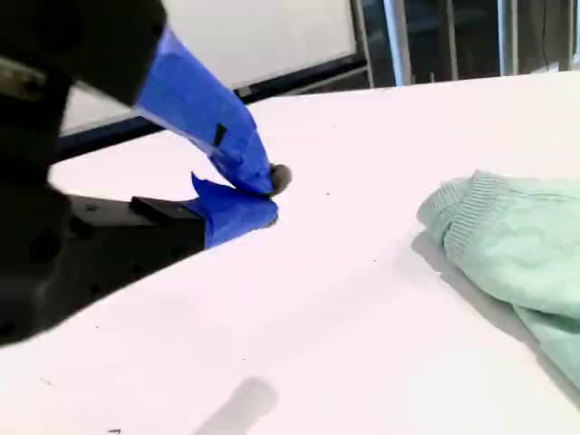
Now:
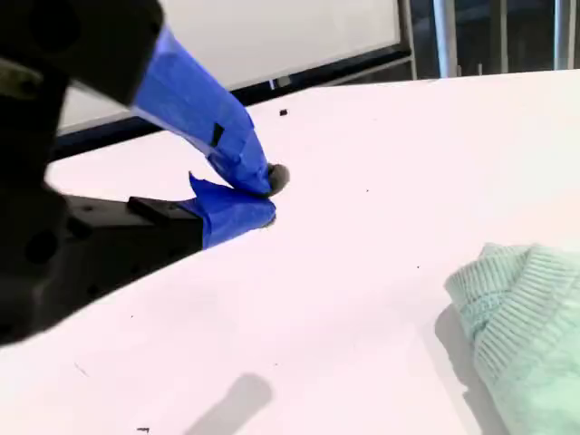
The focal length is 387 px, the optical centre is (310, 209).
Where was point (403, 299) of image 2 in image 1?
[363, 291]
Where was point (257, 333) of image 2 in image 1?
[227, 333]
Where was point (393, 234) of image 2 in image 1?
[354, 233]
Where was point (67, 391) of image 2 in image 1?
[36, 402]
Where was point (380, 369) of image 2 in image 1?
[343, 355]
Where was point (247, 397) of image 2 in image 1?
[219, 392]
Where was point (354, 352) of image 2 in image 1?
[319, 342]
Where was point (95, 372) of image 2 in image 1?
[64, 383]
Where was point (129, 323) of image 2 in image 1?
[96, 334]
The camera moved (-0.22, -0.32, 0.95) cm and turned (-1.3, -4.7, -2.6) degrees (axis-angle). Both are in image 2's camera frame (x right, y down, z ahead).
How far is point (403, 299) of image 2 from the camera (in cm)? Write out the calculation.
Same point in image 1: (363, 291)
Lens distortion: too large to triangulate
Depth ≈ 15.3 cm
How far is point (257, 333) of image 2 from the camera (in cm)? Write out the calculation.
Same point in image 1: (227, 333)
Lens distortion: too large to triangulate
Depth ≈ 15.4 cm
